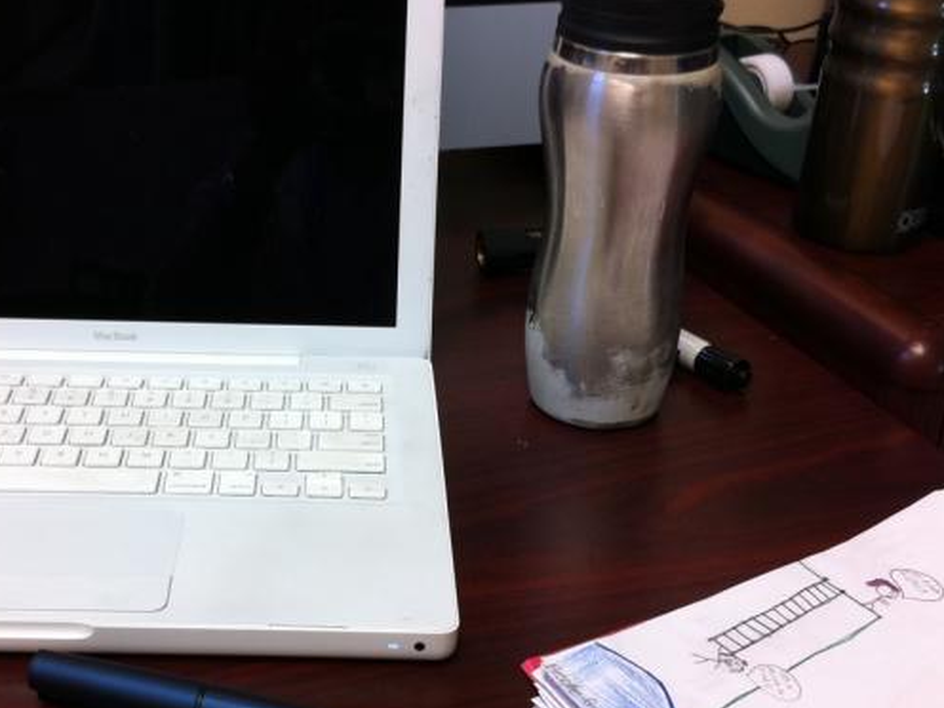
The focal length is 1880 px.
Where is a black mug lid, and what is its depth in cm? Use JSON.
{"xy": [640, 16], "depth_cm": 80.0}
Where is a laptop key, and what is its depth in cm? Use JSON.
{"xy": [54, 480], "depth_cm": 81.3}
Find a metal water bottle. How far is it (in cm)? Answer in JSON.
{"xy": [619, 193], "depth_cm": 83.3}
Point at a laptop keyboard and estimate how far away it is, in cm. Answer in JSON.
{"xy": [88, 434], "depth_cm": 84.2}
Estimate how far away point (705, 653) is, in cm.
73.5
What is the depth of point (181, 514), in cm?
79.6
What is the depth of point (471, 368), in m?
0.946
